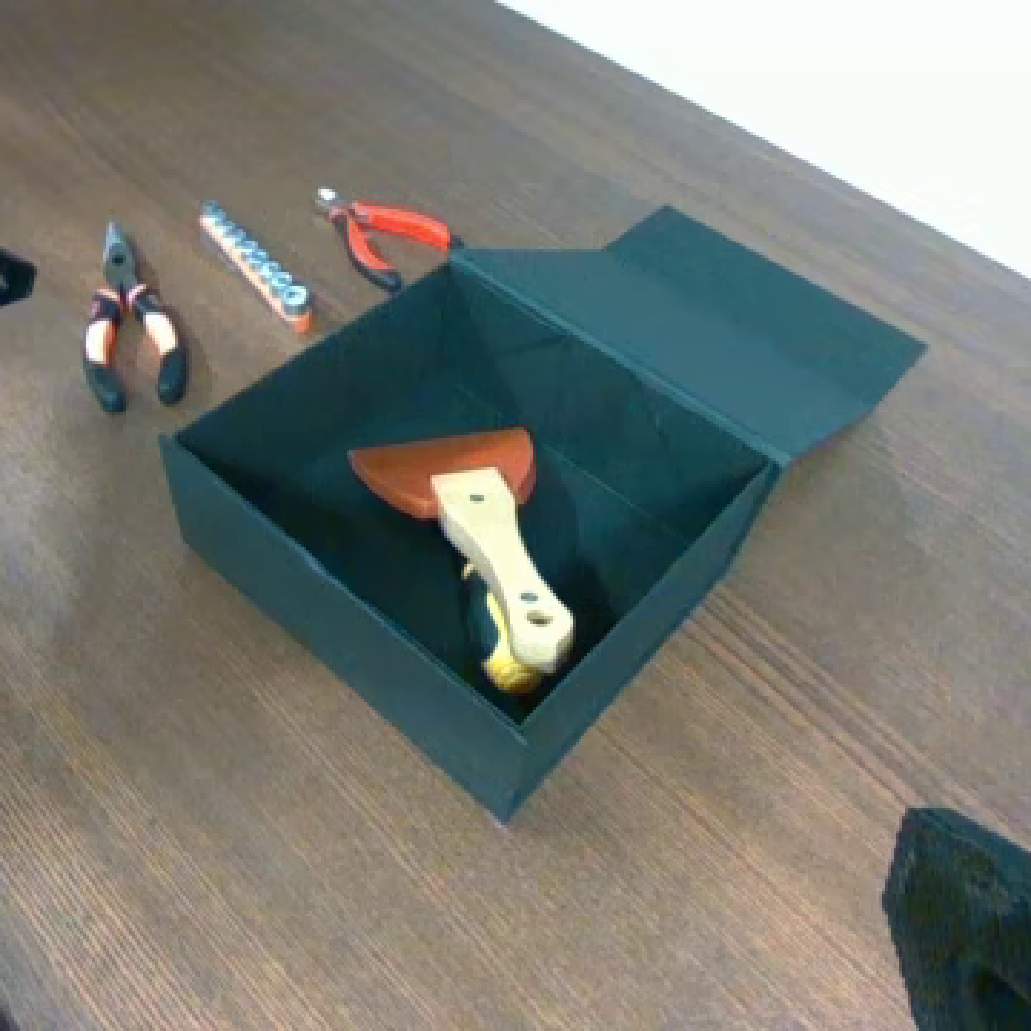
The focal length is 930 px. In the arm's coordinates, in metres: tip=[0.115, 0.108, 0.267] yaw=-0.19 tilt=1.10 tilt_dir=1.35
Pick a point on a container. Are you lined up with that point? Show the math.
Container: at (347, 645)
Going straight down, the gripper lands: below the image
Offset right in the image ≈ -0.022 m
Offset up in the image ≈ 0.162 m
Image right, in the arm's axes = (cos(yaw), sin(yaw)) = (cos(-0.19), sin(-0.19)) = (0.982, -0.189)
Image up, in the arm's axes = (-sin(yaw), cos(yaw)) = (0.189, 0.982)
Move = offset right * image right + offset up * image up = -0.022 * (0.982, -0.189) + 0.162 * (0.189, 0.982) = (0.009, 0.163) m
Goal = tip + move = (0.115, 0.108) + (0.009, 0.163) = (0.124, 0.271) m
Length of the move = sqrt(0.009^2 + 0.163^2) = 0.163 m
Lined up (within 0.02 m)? 0.163 >= 0.02, so no
